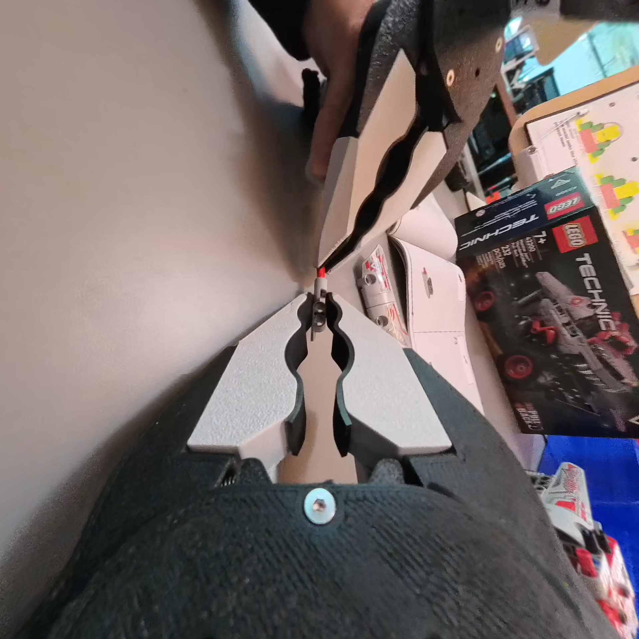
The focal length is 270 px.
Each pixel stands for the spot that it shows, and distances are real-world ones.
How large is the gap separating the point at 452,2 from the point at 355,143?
7.1cm

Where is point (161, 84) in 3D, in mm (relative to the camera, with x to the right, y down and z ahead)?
(-78, -117, 133)

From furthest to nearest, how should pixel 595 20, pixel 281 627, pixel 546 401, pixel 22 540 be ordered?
pixel 546 401 → pixel 595 20 → pixel 22 540 → pixel 281 627

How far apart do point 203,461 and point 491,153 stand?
2.604 meters

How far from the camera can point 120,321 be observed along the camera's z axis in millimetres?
99

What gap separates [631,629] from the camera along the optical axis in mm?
120

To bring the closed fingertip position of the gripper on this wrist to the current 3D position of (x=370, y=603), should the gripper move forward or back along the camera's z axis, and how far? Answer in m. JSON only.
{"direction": "back", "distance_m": 0.113}

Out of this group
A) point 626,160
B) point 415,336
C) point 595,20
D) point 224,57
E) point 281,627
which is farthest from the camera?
point 626,160

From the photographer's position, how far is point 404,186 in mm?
153

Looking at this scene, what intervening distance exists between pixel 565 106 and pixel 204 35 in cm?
51.5

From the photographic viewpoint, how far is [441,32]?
0.121m

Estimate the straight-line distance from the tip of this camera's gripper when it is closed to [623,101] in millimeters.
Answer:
562

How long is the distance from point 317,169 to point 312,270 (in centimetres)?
5.7

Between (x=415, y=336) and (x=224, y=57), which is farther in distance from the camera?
(x=415, y=336)

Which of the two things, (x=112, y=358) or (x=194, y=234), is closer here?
(x=112, y=358)

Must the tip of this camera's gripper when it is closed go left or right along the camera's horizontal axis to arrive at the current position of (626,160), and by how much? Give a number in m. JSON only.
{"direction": "right", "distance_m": 0.424}

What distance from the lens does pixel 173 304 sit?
112 millimetres

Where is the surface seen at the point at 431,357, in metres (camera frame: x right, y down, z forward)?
(0.105, 0.036, 0.252)

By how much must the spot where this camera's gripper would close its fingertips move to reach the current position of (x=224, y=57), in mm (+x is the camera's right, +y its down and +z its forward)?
(-59, -148, 13)

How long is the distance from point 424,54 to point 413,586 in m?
0.189

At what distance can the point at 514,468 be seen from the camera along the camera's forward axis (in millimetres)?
60

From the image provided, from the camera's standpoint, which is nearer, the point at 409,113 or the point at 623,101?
the point at 409,113

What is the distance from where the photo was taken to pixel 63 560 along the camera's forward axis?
7.6cm

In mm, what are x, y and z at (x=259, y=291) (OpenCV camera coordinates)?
(-32, -15, 142)

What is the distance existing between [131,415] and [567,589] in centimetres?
11.8

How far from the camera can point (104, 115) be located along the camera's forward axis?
111 millimetres

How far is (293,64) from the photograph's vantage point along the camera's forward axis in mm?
217
